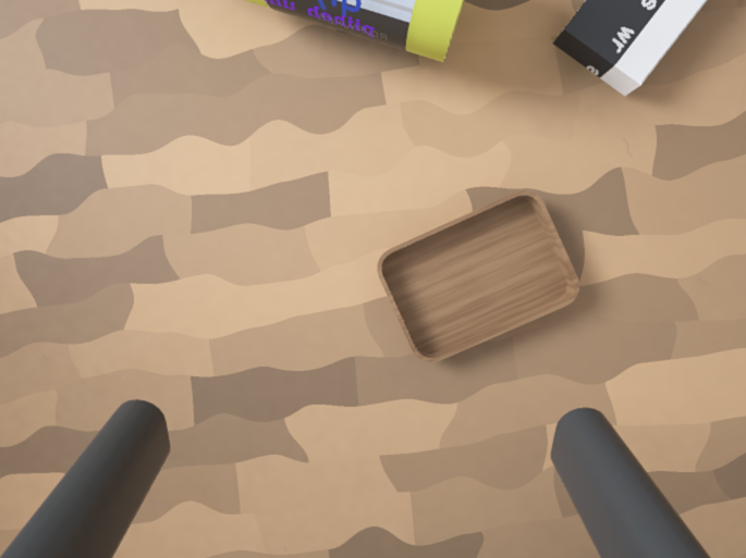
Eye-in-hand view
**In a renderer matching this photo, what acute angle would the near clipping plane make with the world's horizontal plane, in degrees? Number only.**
3

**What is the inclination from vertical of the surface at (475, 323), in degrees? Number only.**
90

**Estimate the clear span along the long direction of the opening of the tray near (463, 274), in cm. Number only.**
6.8

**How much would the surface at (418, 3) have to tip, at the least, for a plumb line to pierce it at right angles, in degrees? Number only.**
49

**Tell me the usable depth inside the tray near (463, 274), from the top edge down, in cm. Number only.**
0.8

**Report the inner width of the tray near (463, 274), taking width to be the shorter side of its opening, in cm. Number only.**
4.6

